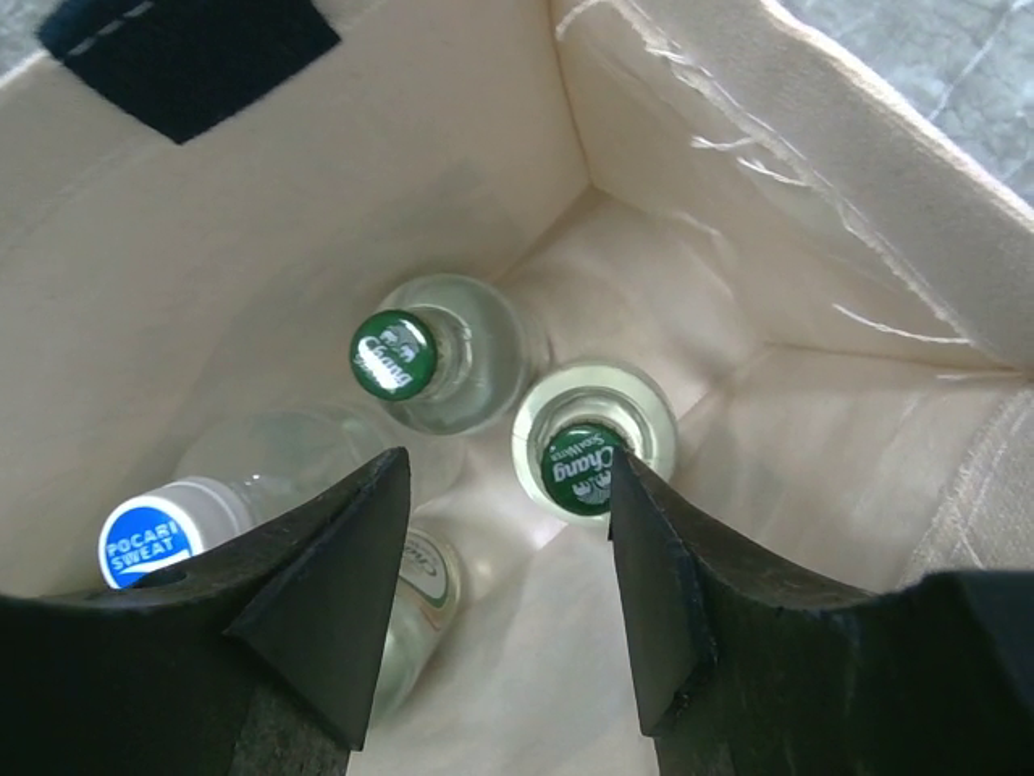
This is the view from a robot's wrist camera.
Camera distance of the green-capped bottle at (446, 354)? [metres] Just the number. 0.19
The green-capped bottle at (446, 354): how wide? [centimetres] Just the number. 6
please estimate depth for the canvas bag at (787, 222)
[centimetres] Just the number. 12
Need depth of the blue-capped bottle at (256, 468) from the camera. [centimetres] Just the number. 19
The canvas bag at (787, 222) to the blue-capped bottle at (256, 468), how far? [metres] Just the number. 0.16
